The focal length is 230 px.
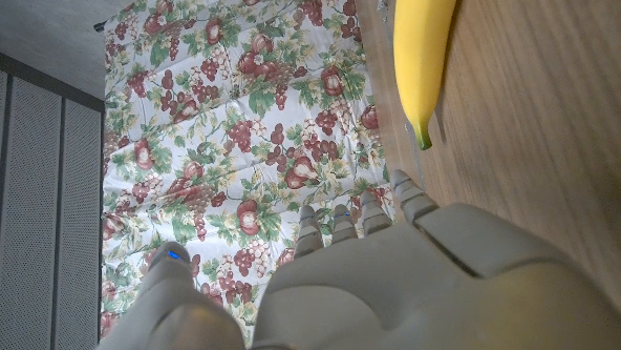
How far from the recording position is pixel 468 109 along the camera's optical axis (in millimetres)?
175

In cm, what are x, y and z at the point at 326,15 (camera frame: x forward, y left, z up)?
(72.2, -4.9, 44.2)

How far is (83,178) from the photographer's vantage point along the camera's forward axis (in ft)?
4.234

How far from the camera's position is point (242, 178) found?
0.666 metres

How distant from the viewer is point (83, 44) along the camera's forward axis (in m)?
1.107

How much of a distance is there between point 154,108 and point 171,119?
8.7 centimetres

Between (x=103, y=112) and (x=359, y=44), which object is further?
(x=103, y=112)

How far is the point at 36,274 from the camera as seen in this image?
1.061 meters

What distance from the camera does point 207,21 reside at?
0.773 metres

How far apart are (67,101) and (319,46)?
1.517 meters

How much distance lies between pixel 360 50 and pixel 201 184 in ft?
1.919

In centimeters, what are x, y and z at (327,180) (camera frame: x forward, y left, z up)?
(62.9, -4.6, -1.4)

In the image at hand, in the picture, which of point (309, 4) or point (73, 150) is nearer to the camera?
point (309, 4)

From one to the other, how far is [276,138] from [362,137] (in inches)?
9.54

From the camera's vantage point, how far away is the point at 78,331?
1141mm

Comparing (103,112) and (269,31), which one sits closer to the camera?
(269,31)

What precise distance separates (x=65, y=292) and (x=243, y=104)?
1.337 metres

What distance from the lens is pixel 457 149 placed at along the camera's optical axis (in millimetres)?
201

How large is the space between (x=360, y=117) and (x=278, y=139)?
23.4 centimetres

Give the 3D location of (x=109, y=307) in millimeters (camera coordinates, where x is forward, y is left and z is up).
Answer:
(647, 575, -348)

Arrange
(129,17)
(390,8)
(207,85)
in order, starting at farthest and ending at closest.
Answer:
(129,17) > (207,85) > (390,8)

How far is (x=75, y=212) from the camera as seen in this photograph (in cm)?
122.7

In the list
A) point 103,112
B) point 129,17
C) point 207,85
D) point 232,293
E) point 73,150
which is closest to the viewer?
point 232,293
